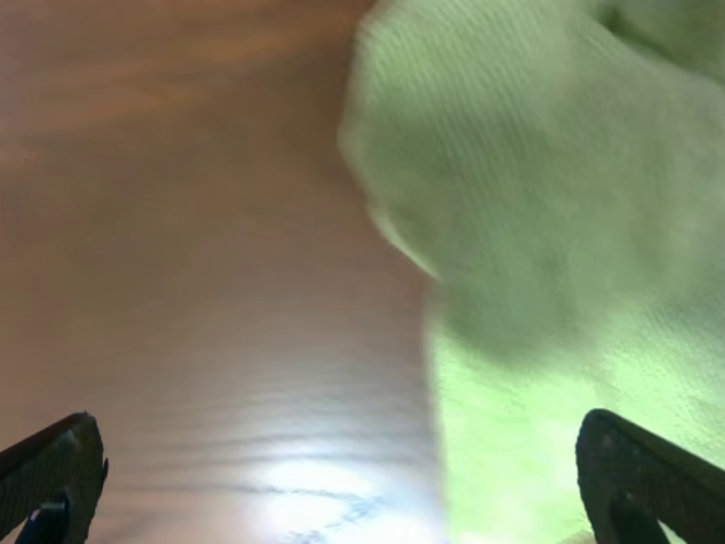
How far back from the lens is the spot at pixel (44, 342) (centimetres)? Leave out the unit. 23
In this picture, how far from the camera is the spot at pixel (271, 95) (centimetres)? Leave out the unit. 20
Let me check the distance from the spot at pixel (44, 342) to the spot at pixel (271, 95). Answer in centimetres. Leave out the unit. 16
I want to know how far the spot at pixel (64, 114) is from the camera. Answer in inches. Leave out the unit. 9
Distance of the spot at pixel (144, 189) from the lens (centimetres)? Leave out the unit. 22
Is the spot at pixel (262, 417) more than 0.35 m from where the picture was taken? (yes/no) No.
